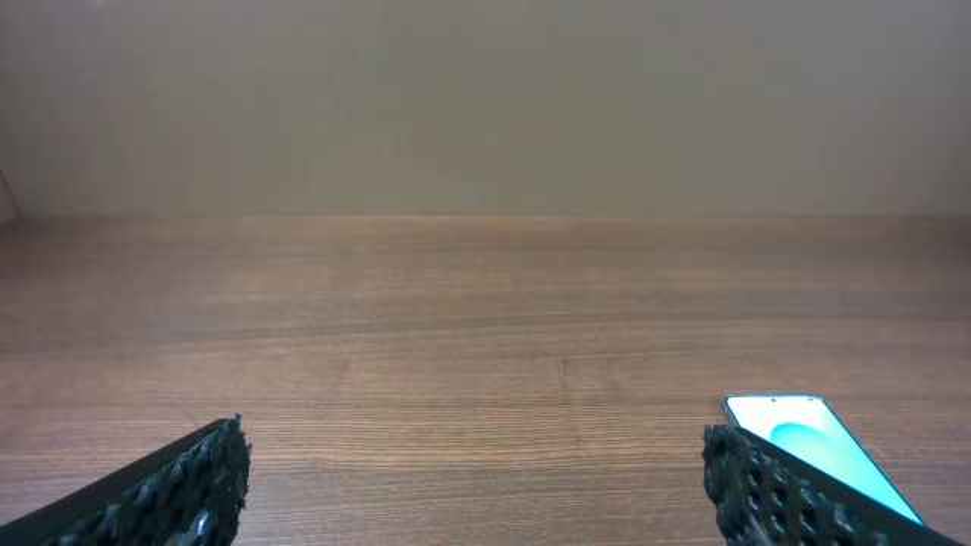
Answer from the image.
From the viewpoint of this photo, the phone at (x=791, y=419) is 323 mm away.
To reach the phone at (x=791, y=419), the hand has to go right.
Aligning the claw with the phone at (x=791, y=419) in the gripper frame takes 202 mm to the right and 156 mm down.
